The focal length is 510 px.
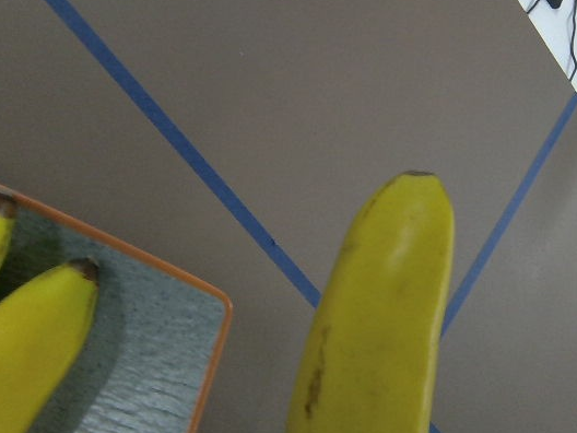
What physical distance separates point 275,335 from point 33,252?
15.0 cm

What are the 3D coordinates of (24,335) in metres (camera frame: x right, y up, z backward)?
(-0.090, -0.040, -0.177)

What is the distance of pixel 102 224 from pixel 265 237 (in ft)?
0.309

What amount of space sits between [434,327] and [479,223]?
28.4 cm

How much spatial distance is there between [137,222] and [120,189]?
0.064 feet

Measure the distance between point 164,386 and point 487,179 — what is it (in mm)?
325

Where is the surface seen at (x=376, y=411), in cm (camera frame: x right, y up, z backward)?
(2.4, -5.2, -13.5)

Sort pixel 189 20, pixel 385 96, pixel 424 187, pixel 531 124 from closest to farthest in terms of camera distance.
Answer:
pixel 424 187 → pixel 189 20 → pixel 385 96 → pixel 531 124

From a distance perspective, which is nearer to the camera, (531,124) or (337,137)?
(337,137)

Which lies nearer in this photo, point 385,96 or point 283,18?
point 283,18

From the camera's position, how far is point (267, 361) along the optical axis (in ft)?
0.979

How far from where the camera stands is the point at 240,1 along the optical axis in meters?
0.339

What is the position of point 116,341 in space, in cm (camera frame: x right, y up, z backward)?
(-6.9, -5.0, -20.8)

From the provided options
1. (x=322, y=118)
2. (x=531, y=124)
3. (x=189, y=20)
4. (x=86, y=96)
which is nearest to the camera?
(x=86, y=96)

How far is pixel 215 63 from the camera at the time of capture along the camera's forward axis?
12.60 inches

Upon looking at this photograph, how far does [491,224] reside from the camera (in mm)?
418

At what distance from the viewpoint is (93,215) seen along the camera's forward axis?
0.267m

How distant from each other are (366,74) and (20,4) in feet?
0.750

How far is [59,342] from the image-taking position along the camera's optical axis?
7.24 inches

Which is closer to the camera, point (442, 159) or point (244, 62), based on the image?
point (244, 62)

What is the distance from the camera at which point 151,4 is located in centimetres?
30.6

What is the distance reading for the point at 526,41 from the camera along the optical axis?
1.637ft

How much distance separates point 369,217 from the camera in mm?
178
